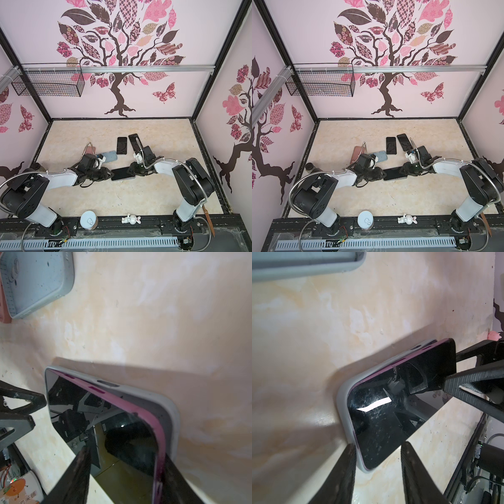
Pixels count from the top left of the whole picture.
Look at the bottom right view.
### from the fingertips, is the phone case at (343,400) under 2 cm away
no

